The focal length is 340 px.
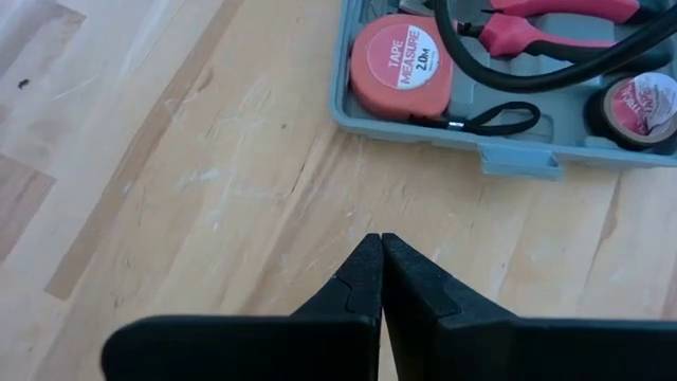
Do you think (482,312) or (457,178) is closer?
(482,312)

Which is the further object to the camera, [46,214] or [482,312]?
[46,214]

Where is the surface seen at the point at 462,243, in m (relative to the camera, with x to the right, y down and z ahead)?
(0.072, 0.029, 0.202)

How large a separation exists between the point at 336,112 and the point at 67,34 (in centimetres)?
19.0

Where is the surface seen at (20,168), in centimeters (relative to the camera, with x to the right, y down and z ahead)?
(-19.6, -1.5, 20.7)

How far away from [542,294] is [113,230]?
0.253 metres

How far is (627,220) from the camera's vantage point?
0.205 metres

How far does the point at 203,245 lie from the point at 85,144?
100mm

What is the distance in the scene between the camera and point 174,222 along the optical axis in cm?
20.3

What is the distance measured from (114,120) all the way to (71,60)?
0.053 m

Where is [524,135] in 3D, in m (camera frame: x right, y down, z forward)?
(0.113, -0.036, 0.211)

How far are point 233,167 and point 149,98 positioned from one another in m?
0.072

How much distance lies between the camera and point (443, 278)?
0.074 metres

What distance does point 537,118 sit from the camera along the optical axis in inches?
8.17

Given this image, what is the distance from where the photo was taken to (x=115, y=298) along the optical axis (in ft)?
0.637

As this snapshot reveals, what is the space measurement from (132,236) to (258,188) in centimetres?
7.9

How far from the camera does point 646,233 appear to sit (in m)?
0.203

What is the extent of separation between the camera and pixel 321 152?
212 mm

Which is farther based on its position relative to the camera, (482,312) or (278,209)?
(278,209)

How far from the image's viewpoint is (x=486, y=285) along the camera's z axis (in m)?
0.197

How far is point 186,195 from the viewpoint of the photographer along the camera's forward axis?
8.10 inches
